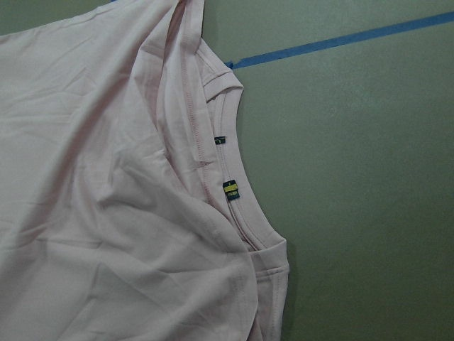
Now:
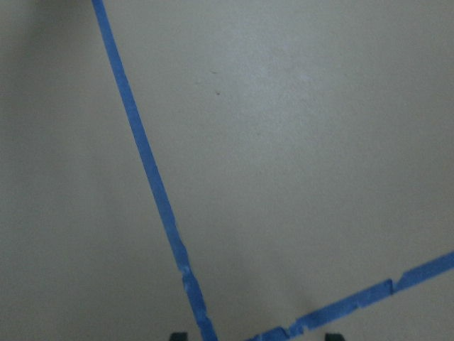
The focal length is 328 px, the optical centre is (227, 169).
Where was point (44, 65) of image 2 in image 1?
out of view
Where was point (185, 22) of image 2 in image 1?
out of view
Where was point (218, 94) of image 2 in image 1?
out of view
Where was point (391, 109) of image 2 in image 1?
out of view
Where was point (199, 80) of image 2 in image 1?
out of view
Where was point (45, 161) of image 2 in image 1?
out of view
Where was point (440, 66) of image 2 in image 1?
out of view
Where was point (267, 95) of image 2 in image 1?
out of view
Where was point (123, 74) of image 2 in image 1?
out of view
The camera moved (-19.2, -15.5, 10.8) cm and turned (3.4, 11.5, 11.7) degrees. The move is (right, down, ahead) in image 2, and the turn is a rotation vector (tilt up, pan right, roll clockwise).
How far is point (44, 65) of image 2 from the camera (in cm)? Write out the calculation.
Same point in image 1: out of view, so can't triangulate
Depth by eye: about 30.4 cm
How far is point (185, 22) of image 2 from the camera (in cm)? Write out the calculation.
Same point in image 1: out of view, so can't triangulate
Depth by eye: about 30.8 cm
